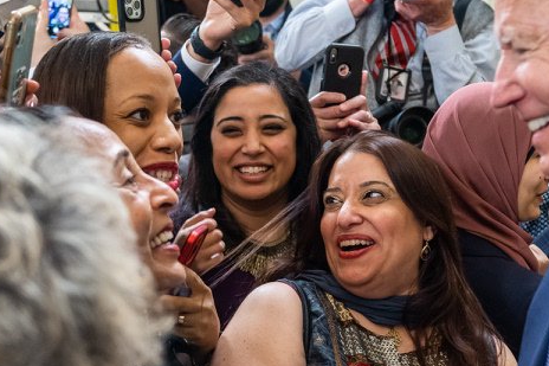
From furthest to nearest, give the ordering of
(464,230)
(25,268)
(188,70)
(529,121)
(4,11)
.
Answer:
(188,70) → (464,230) → (4,11) → (529,121) → (25,268)

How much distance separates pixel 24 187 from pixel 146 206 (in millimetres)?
766

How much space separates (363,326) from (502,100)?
2.35 feet

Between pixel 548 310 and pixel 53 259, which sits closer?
pixel 53 259

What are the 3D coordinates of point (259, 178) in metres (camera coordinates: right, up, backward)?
(-0.04, 0.01, -2.67)

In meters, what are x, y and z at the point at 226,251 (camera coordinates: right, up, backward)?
(-0.11, -0.16, -2.60)

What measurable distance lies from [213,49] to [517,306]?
105cm

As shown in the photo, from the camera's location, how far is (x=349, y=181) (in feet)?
7.47

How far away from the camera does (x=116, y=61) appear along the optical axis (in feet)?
7.46

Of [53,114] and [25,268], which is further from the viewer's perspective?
[53,114]

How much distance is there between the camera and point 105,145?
63.5 inches

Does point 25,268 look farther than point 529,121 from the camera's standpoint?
No

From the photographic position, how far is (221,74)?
285 centimetres

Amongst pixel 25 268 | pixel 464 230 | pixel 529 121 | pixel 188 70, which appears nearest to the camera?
pixel 25 268

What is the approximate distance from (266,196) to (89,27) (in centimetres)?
160

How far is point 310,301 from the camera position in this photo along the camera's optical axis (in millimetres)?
2083

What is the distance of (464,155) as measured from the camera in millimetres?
2584

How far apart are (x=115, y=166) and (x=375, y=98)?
78.0 inches

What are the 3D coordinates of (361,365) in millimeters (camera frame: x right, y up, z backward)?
(157, -332, -2042)

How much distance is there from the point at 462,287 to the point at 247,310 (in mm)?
448

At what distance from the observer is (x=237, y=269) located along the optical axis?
245 cm

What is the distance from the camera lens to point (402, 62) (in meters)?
3.44

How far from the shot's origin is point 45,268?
2.38ft
